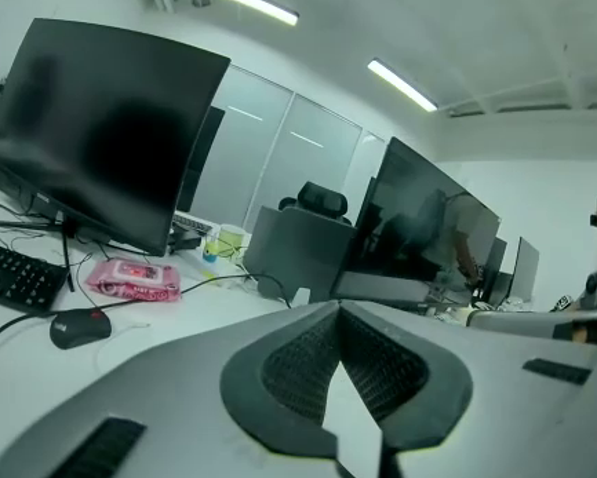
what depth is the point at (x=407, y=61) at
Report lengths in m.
2.11
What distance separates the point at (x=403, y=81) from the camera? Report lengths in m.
1.88
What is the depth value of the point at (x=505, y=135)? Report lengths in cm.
197
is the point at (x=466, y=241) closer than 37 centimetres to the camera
Nope
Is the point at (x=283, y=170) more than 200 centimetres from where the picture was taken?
Yep
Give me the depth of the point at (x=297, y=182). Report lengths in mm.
2795
